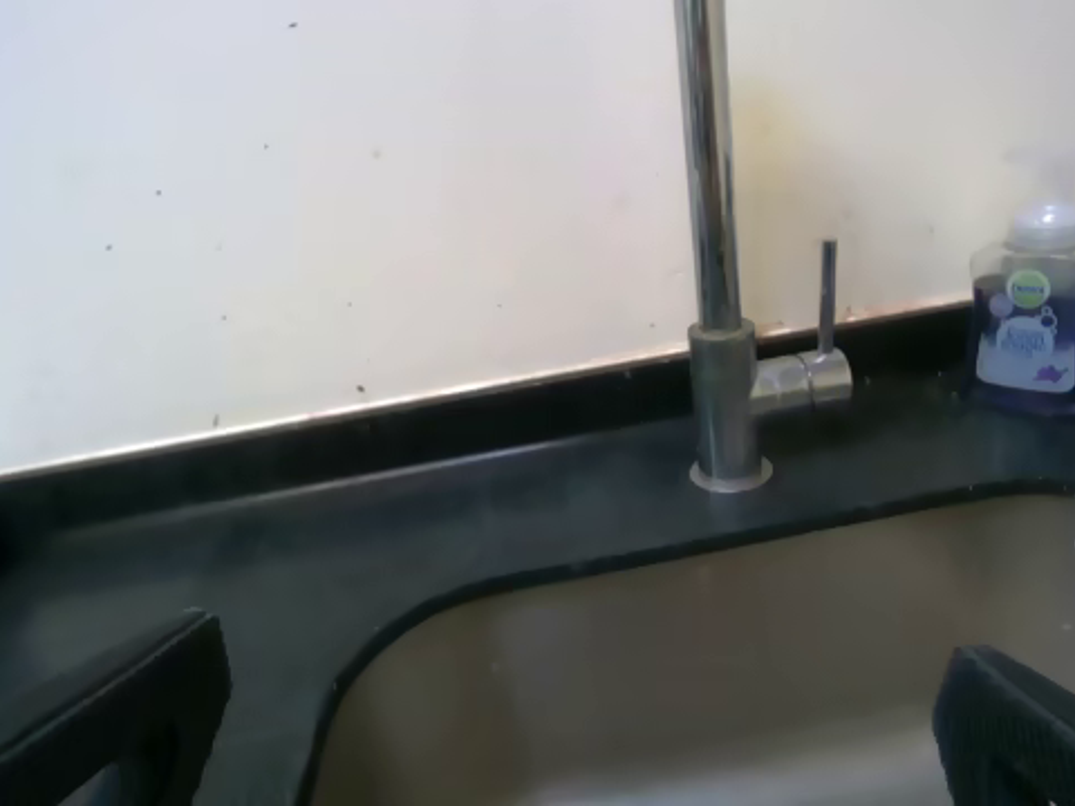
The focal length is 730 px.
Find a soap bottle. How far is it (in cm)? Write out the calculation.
Position in the image: (1049, 272)
Opposite edges: (1023, 411), (1066, 153)
Size in the image = sqrt((1066 - 1023)^2 + (411 - 153)^2) = 262 px
True size: about 14.6 cm
Depth = focal length * true size / size in the image = 730 * 14.6 / 262 = 40.7 cm
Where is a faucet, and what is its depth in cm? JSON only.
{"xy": [746, 388], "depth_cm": 37.9}
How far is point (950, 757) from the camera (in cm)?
9.4
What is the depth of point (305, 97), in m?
0.391
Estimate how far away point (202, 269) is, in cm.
41.7
